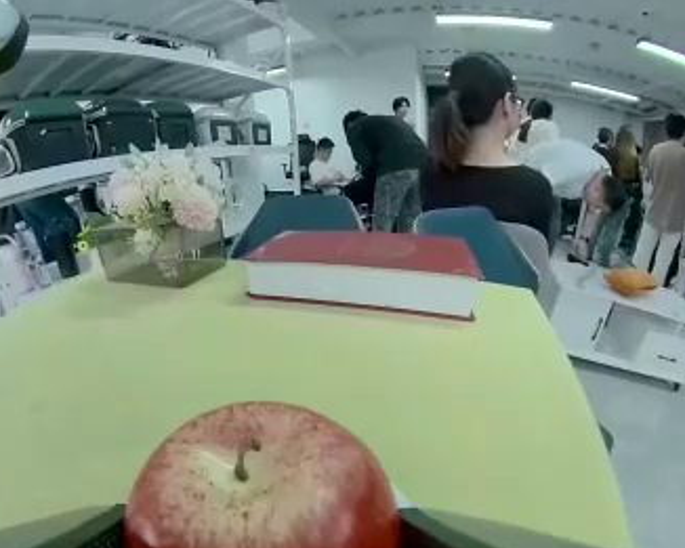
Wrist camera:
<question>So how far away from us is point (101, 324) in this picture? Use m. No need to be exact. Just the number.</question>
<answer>0.33</answer>
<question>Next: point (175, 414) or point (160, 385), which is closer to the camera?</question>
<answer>point (175, 414)</answer>
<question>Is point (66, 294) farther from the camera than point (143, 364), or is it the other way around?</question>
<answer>point (66, 294)</answer>
